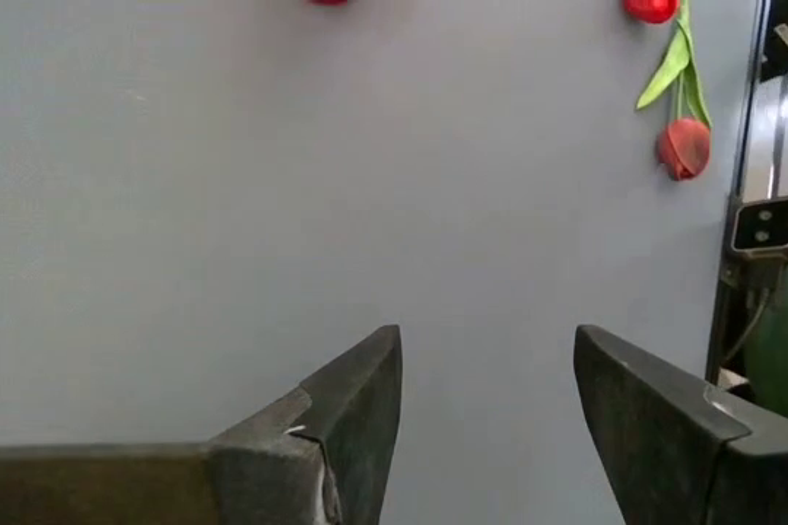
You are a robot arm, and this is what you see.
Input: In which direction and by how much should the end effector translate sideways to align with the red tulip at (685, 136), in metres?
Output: Right: 0.158 metres
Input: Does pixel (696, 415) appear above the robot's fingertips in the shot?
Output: No
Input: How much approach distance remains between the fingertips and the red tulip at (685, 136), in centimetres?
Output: 24.7 centimetres
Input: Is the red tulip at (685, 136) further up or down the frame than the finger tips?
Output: Up
